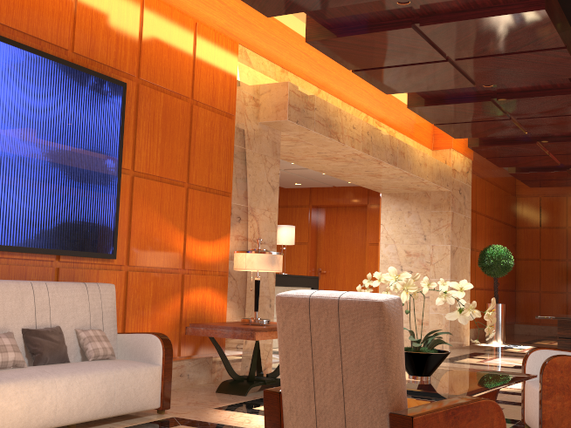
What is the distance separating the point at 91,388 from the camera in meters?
4.92

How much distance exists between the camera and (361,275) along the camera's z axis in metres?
16.1

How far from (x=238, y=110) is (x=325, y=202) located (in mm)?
8324

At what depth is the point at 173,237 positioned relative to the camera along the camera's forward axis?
6.96 meters

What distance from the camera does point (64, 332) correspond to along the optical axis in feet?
17.4

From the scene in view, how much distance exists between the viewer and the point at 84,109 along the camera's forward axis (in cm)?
588

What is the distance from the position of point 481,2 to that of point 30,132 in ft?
12.3

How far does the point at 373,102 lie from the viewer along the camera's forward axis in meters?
11.4

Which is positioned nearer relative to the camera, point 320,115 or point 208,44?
point 208,44

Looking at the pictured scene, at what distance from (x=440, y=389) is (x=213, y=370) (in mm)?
4019

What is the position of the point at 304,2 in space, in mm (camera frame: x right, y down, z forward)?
(152, -1729, 6292)

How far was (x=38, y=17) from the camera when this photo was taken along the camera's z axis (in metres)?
5.54

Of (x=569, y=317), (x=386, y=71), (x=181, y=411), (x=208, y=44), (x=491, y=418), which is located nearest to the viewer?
(x=491, y=418)

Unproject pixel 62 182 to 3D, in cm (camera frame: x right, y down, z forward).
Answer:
(-165, -23, 567)

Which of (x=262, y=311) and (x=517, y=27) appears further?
(x=262, y=311)

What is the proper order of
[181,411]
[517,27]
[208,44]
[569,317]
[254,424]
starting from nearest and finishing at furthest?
1. [254,424]
2. [181,411]
3. [517,27]
4. [208,44]
5. [569,317]

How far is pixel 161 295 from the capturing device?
22.3 feet

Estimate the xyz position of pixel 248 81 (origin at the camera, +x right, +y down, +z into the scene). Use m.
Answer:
(-0.40, -1.42, 8.24)

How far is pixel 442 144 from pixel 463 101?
4.31 m

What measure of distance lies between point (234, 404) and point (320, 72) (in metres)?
4.91

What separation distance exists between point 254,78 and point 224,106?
30.6 inches

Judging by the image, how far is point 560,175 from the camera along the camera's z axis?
15.0 m

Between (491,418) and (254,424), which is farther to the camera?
(254,424)
